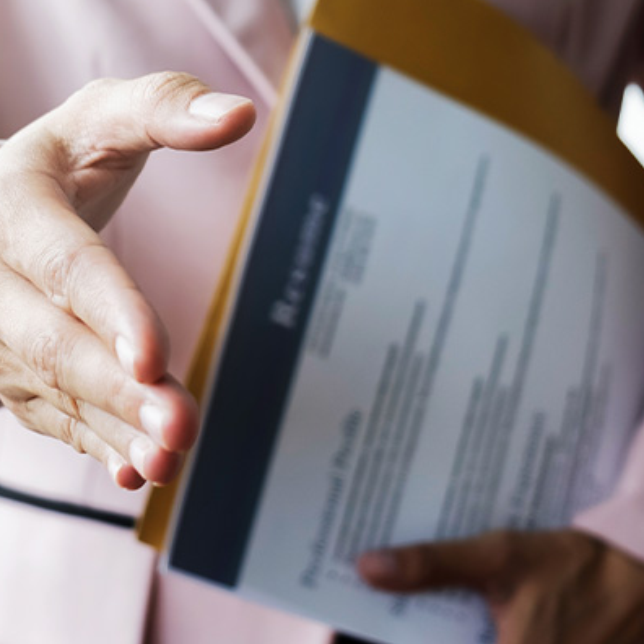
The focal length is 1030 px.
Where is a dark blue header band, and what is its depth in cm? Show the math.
Location: (272, 314)
Opposite edges: (199, 573), (340, 46)
Apparent size = √((340 - 199)² + (573 - 46)²) = 546 px
Real size ≈ 20.5 cm
Depth = focal length × real size / apparent size = 1030 × 20.5 / 546 = 38.7 cm
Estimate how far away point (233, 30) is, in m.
0.44
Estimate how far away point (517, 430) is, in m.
0.50
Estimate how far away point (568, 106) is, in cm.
52.4
